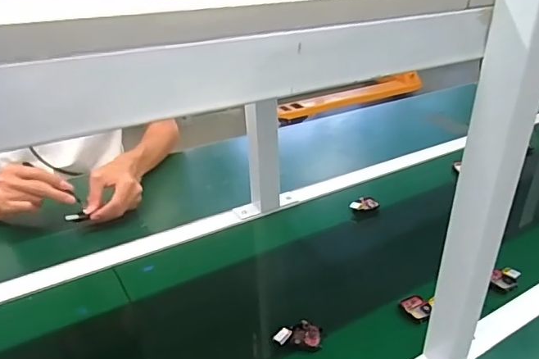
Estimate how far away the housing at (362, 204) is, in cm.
89.1
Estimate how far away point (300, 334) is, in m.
0.61
